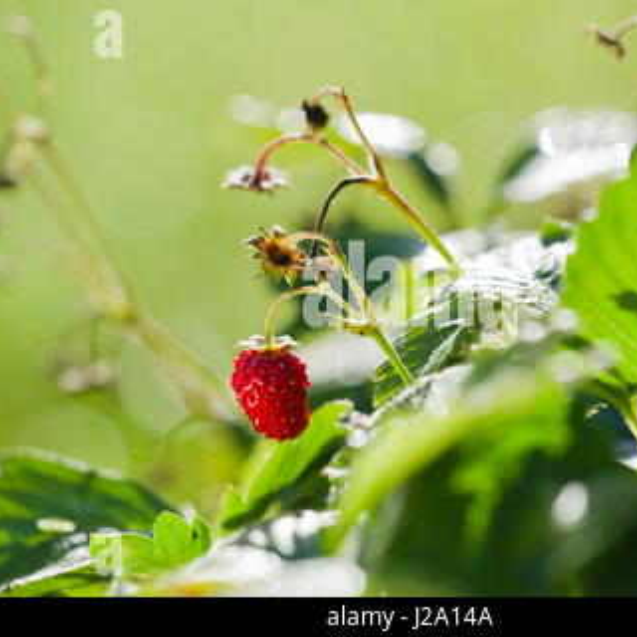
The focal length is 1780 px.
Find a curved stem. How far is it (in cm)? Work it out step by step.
Pixel: (419, 223)
Edges: (381, 184), (458, 269)
Apparent size = √((458 - 381)² + (269 - 184)²) = 115 px
Physical size ≈ 1.8 cm
Distance from the camera = focal length · physical size / apparent size = 1780 · 1.8 / 115 = 27.9 cm
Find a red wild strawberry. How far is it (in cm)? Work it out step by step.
Pixel: (271, 391)
Edges: (253, 349), (293, 436)
Apparent size = √((293 - 253)² + (436 - 349)²) = 96 px
Physical size ≈ 1.5 cm
Distance from the camera = focal length · physical size / apparent size = 1780 · 1.5 / 96 = 27.8 cm
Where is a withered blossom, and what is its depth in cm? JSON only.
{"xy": [277, 255], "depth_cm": 27.5}
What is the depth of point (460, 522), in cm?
19.2
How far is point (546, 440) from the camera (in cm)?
19.3
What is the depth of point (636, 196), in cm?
21.8
